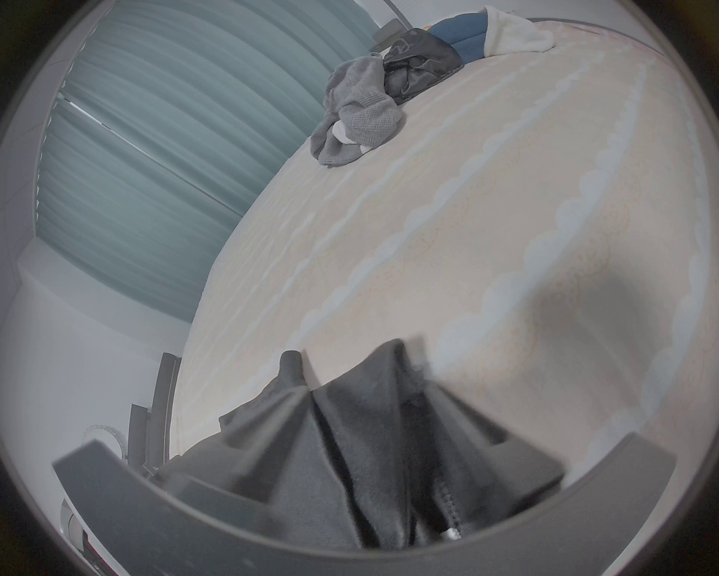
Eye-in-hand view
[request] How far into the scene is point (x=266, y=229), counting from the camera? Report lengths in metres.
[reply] Roughly 0.401m.
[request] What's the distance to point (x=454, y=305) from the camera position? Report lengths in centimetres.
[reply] The depth is 8.8cm.
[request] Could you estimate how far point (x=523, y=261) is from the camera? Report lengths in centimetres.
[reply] 7.3cm or so.
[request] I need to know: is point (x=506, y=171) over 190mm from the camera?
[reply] no
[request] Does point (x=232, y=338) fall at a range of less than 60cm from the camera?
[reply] yes
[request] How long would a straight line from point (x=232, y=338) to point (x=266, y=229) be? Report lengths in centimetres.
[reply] About 24.9cm, straight-line.
